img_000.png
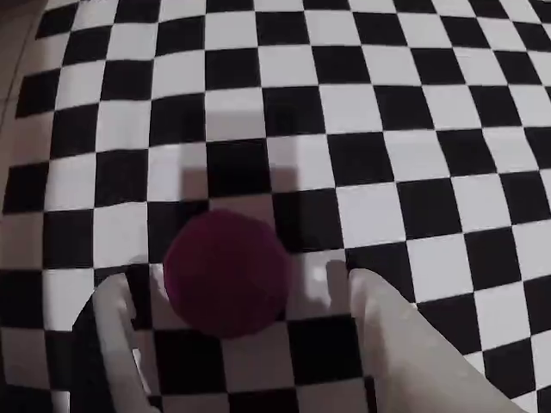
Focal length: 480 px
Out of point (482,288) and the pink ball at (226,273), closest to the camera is the pink ball at (226,273).
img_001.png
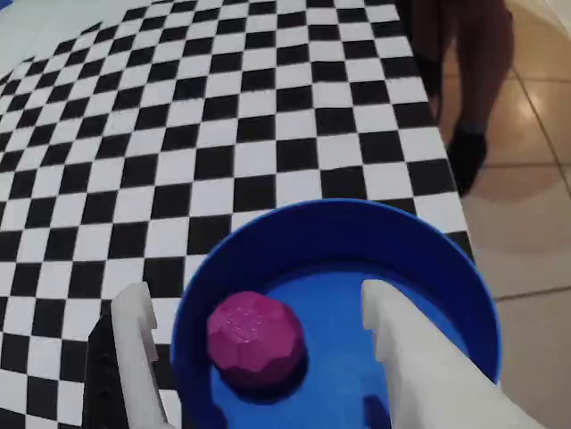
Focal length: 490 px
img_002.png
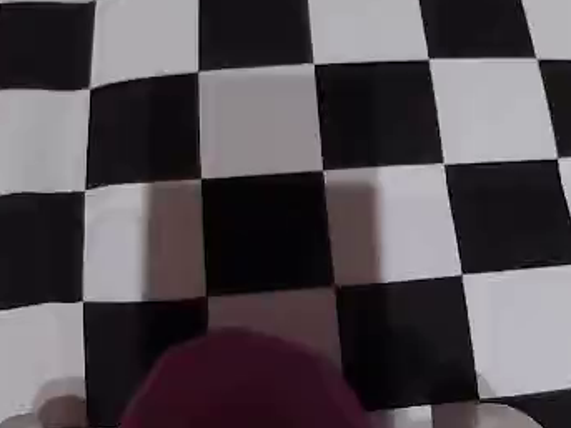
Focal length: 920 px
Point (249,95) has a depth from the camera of 15.8 centimetres.
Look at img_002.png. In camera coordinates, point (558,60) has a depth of 16.0 centimetres.
